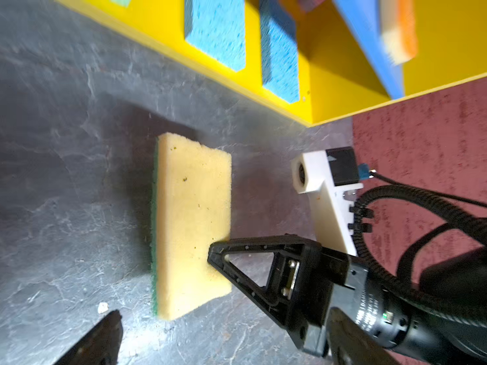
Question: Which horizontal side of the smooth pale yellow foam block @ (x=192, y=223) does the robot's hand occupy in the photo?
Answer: right

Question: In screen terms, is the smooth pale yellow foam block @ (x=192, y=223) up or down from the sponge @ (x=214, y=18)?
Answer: down

